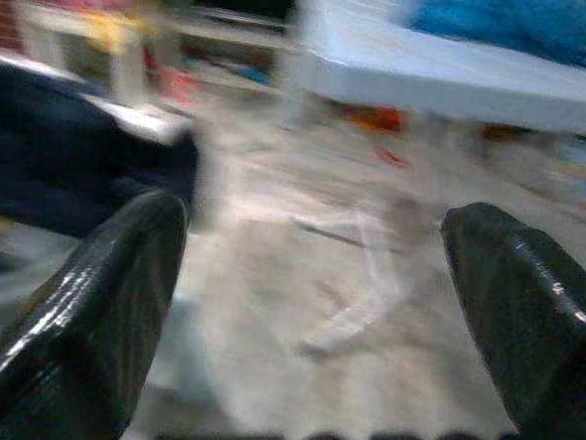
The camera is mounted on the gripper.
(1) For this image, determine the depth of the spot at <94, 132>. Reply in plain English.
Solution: The camera sees the spot at <94, 132> at a depth of 361 mm.
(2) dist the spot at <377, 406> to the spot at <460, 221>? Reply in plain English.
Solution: The distance of the spot at <377, 406> from the spot at <460, 221> is about 922 mm.
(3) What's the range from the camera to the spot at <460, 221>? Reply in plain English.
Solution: The camera sees the spot at <460, 221> at a depth of 95 mm.
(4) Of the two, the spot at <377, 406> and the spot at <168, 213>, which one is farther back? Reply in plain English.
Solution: Of the spot at <377, 406> and the spot at <168, 213>, the camera is farther from the spot at <377, 406>.
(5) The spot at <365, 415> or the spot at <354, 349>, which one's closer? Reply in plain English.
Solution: Between the spot at <354, 349> and the spot at <365, 415>, the lens is nearest to the spot at <365, 415>.
